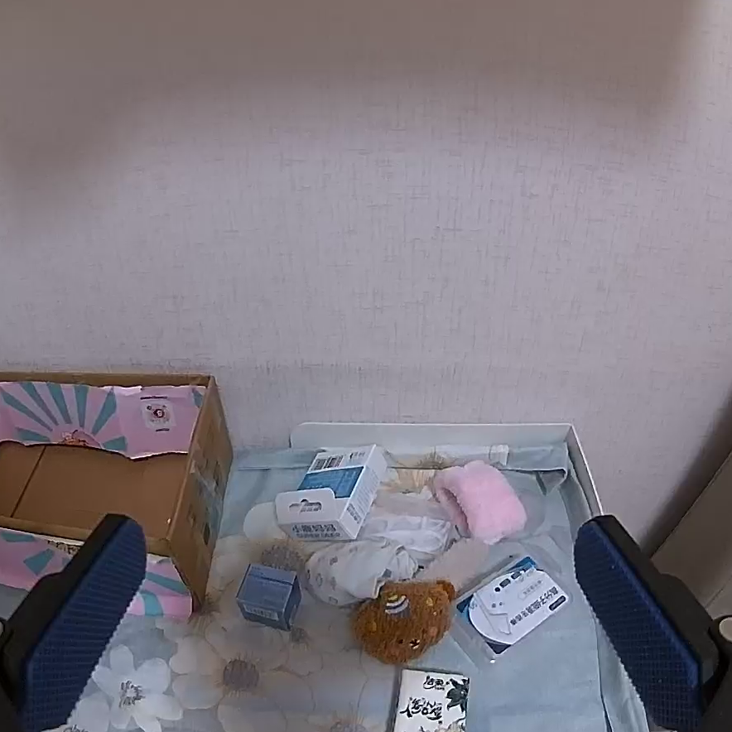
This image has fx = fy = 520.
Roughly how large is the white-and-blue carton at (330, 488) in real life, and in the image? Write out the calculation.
Physical size ≈ 8.8 cm
Edges: (306, 539), (351, 448)
Size in pixels = √((351 - 306)² + (539 - 448)²) = 102 px
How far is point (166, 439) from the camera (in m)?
0.46
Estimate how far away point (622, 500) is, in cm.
48.9
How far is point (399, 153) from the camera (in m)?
0.31
